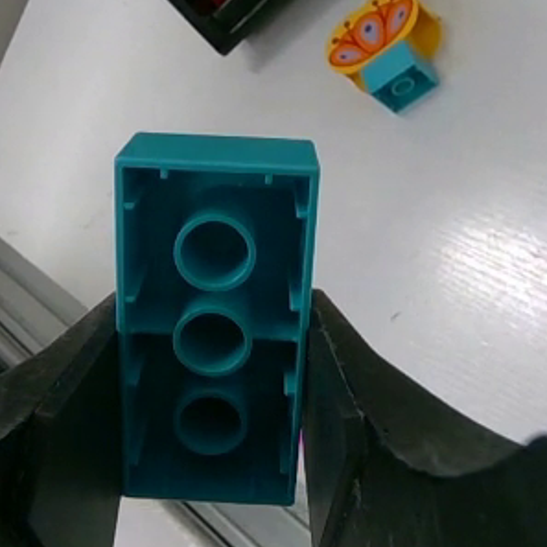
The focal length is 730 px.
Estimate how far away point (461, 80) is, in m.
0.41
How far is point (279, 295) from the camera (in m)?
0.12
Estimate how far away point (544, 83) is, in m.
0.38
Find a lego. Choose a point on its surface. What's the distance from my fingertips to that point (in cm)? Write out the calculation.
Where the fingertips would meet: pixel (215, 305), depth: about 14.9 cm
Lego: pixel (218, 212), depth: about 11.3 cm
Ahead = object depth - fingertip depth = 11.3 - 14.9 = -3.6 cm
Right of the fingertips: about 0.2 cm
Down from the fingertips: about -1.9 cm
Straight-line distance = sqrt(ahead^2 + right^2 + down^2) = sqrt((-3.6)^2 + 0.2^2 + (-1.9)^2) = 4.1 cm
